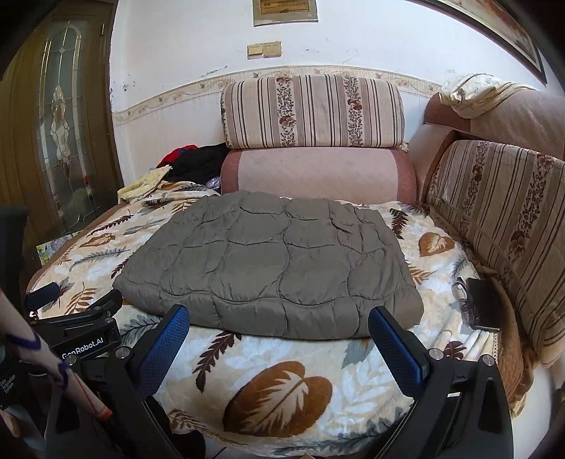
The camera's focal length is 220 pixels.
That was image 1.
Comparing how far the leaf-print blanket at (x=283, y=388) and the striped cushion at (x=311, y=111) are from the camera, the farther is the striped cushion.
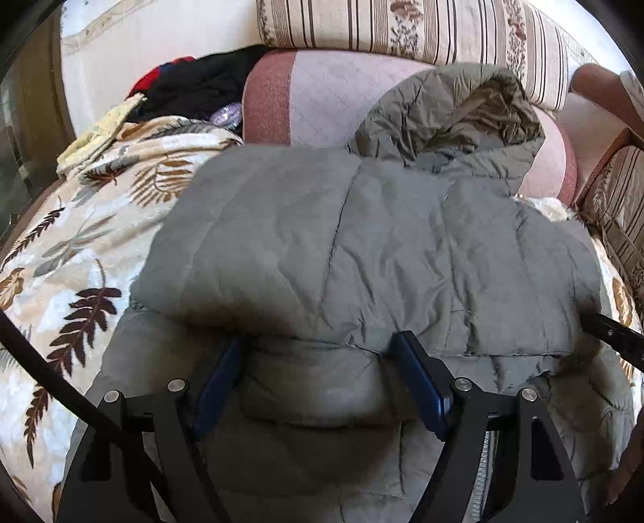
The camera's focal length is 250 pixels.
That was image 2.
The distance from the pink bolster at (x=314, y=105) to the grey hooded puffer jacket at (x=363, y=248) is 13.6 in.
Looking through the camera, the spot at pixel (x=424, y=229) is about 5.6 in away.
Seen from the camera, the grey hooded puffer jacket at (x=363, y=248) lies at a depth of 4.9 in.
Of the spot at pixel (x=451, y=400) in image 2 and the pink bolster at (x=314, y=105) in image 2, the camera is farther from the pink bolster at (x=314, y=105) in image 2.
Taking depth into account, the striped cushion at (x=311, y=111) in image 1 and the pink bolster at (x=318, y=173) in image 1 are 10.4 in apart.
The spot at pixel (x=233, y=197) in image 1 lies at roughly 18.3 in from the camera.
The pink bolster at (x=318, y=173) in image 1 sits 30.5 in from the camera.
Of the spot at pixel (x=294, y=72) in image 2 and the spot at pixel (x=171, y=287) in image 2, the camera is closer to the spot at pixel (x=171, y=287) in image 2.
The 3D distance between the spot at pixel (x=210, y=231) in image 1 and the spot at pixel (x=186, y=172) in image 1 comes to 28.6 in.
